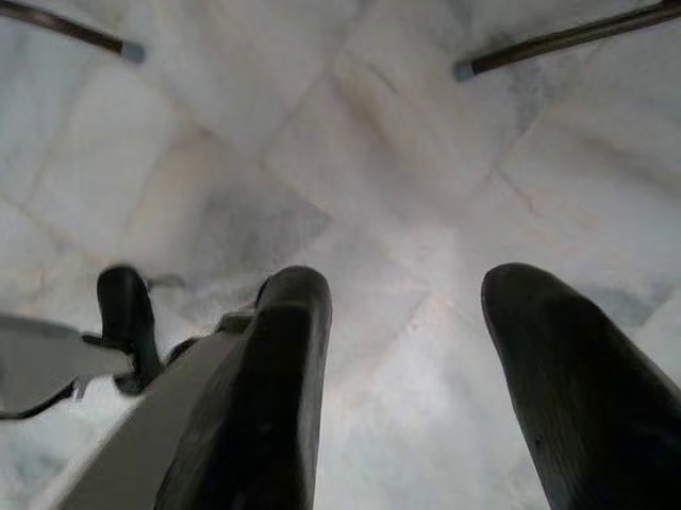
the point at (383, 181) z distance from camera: 24 inches.
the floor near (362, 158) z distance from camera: 24 inches.
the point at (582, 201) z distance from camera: 23 inches.
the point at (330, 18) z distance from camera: 23 inches.
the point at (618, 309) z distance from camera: 24 inches.
